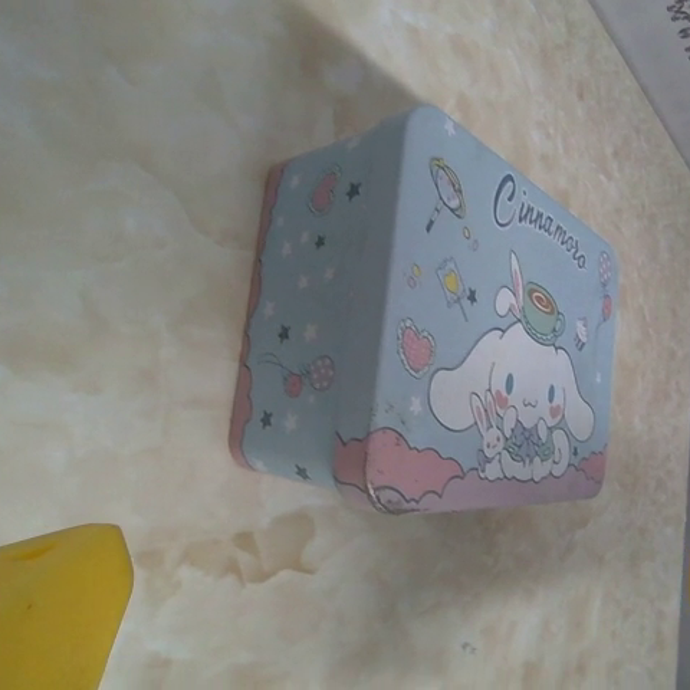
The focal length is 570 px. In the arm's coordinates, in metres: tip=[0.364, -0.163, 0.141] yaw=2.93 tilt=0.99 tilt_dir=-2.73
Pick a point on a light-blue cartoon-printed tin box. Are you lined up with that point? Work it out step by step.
Light-blue cartoon-printed tin box: at (426, 367)
Where the gripper would land if lowered straight down: (92, 473)
Offset right in the picture ≈ 0.066 m
Offset up in the picture ≈ 0.034 m
Picture right, in the arm's axes = (cos(yaw), sin(yaw)) = (cos(2.93), sin(2.93)) = (-0.978, 0.210)
Picture up, in the arm's axes = (-sin(yaw), cos(yaw)) = (-0.210, -0.978)
Move = offset right · picture right + offset up · picture up = 0.066 · (-0.978, 0.210) + 0.034 · (-0.210, -0.978) = (-0.072, -0.019) m
New position = tip + move = (0.364, -0.163) + (-0.072, -0.019) = (0.292, -0.182) m
Length of the move = √((-0.072)² + (-0.019)²) = 0.074 m
Lined up (within 0.02 m)? 0.074 ≥ 0.02, so no
